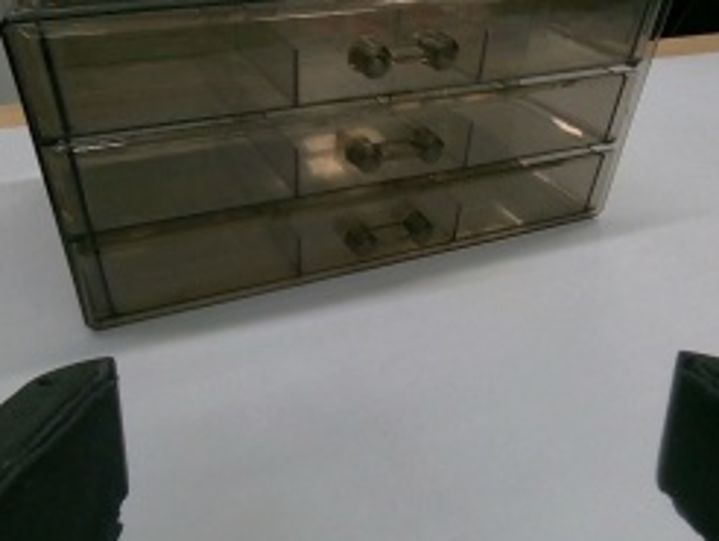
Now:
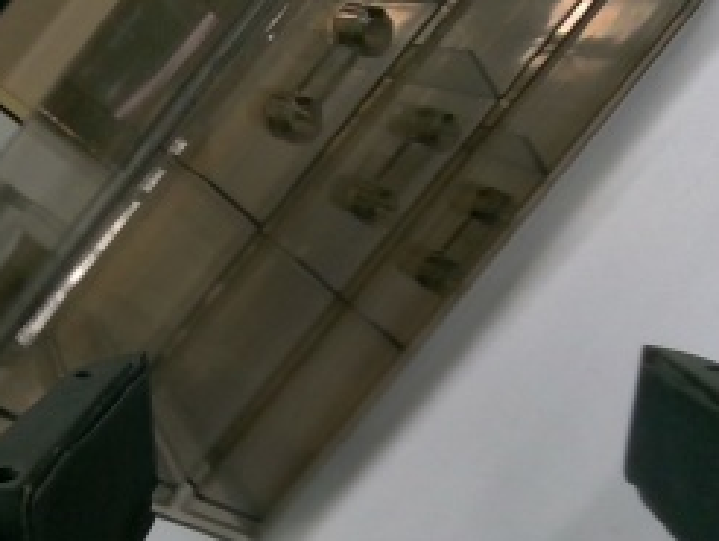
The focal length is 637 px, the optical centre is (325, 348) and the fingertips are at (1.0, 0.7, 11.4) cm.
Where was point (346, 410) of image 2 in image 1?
[233, 287]
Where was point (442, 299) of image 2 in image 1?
[352, 262]
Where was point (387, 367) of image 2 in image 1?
[280, 279]
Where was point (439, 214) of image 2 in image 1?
[382, 207]
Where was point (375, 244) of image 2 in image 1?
[341, 186]
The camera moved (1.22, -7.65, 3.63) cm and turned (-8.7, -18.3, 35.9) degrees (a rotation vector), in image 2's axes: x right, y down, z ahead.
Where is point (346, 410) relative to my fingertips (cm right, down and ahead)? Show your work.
In image 1: (233, 287)
Lens distortion: small
Corrected for the turn = (233, 287) rotated by (8.7, 18.3, -35.9) degrees = (376, 198)
Disparity in y = 198 - 410 = -212 px
Pixels from centre = 198 - 348 = -150 px
Depth = (focal length * move down - pixels from centre * move ahead) / disparity = (637 * (-7.65) - (-150) * 3.63) / (-212) = (-4873.05 - (-544.5)) / (-212) = -4328.55 / (-212) = 20.4 cm
Right of the camera = (x - centre x) * depth / focal length = (346 - 325) * 20.4 / 637 = 0.7 cm
Down from the camera = (y - centre y) * depth / focal length = (410 - 348) * 20.4 / 637 = 2.0 cm
Offset = (right, down, depth) - fingertips = (0.7, 2.0, 20.4) - (1.0, 0.7, 11.4) = (-0.3, 1.3, 9.0) cm
Between the fingers? no
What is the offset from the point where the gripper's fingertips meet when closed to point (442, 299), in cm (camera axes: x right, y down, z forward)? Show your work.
In image 1: (352, 262)
Lens distortion: small
Corrected for the turn = (352, 262) rotated by (8.7, 18.3, -35.9) degrees = (463, 94)
Disparity in y = 94 - 299 = -205 px
Pixels from centre = 94 - 348 = -254 px
Depth = (focal length * move down - pixels from centre * move ahead) / disparity = (637 * (-7.65) - (-254) * 3.63) / (-205) = (-4873.05 - (-922.02)) / (-205) = -3951.03 / (-205) = 19.3 cm
Right of the camera = (x - centre x) * depth / focal length = (442 - 325) * 19.3 / 637 = 3.5 cm
Down from the camera = (y - centre y) * depth / focal length = (299 - 348) * 19.3 / 637 = -1.5 cm
Offset = (right, down, depth) - fingertips = (3.5, -1.5, 19.3) - (1.0, 0.7, 11.4) = (2.5, -2.2, 7.9) cm
Between the fingers? no
